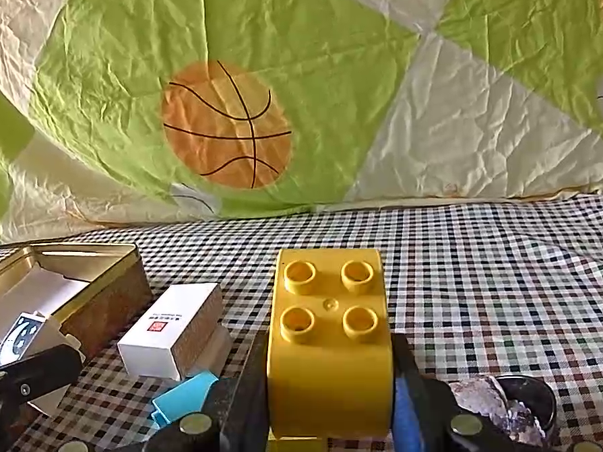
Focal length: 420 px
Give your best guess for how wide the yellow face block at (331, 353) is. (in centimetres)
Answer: Around 3.0 cm.
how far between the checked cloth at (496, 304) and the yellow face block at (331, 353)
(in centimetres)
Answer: Around 23.7 cm.
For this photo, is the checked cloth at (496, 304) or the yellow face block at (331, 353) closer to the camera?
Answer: The yellow face block.
